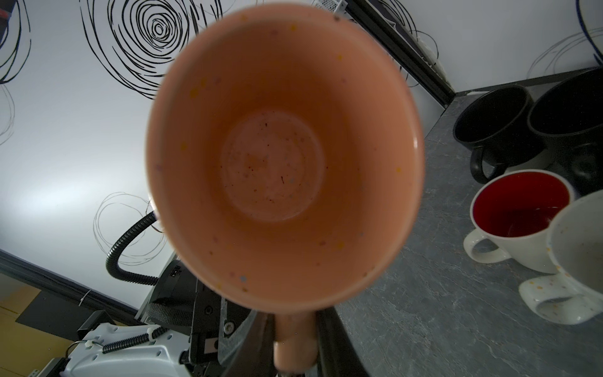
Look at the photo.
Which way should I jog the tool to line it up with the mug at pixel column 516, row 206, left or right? right
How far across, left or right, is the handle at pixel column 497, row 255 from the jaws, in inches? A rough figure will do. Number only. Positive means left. -10
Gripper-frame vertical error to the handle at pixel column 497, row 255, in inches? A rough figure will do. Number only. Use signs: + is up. -4
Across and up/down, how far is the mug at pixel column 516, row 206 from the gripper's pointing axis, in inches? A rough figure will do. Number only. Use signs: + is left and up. (-11, -2)
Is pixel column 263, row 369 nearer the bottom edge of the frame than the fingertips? yes
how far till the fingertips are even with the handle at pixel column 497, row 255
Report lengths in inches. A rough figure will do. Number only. 6
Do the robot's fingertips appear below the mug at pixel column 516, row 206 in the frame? yes
